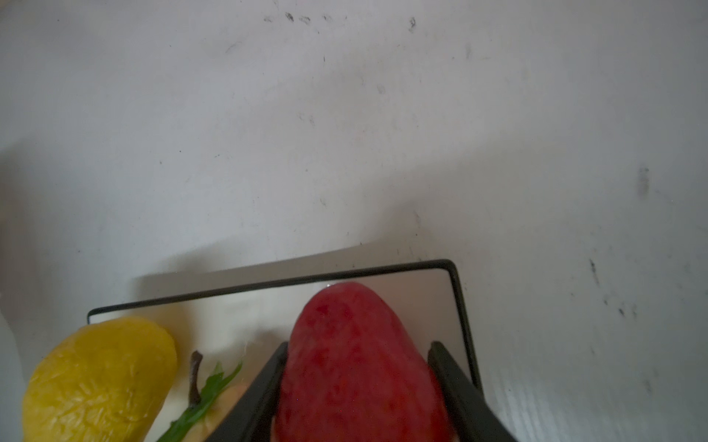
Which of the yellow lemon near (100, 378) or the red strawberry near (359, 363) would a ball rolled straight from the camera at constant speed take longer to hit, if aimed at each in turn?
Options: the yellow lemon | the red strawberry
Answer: the yellow lemon
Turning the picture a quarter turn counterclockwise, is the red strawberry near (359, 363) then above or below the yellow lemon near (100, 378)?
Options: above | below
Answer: above
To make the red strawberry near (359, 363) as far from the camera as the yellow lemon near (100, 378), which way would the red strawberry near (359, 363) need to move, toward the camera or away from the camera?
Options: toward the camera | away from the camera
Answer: away from the camera
